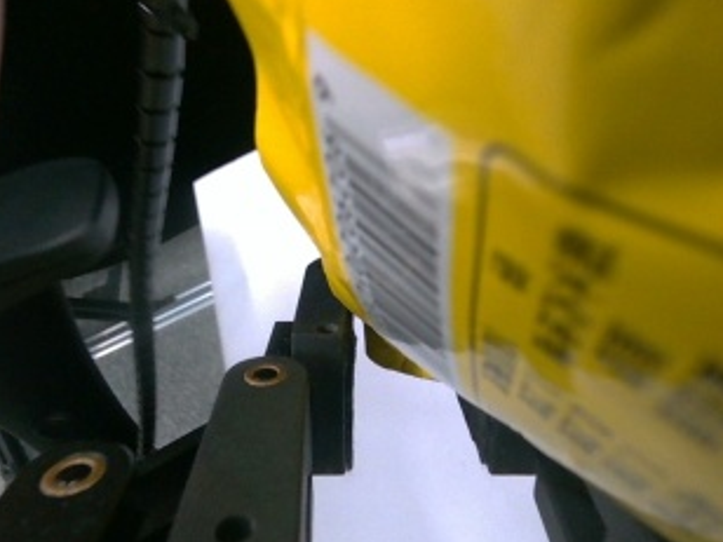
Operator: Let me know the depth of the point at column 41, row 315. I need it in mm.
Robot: 274 millimetres.
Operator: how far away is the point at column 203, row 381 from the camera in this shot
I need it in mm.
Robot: 1080 millimetres.
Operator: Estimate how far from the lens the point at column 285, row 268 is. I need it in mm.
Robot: 288 millimetres.
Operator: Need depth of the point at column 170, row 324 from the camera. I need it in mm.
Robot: 1213 millimetres.
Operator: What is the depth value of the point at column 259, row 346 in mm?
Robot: 259 millimetres.
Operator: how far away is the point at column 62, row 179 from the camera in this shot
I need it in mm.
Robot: 253 millimetres.
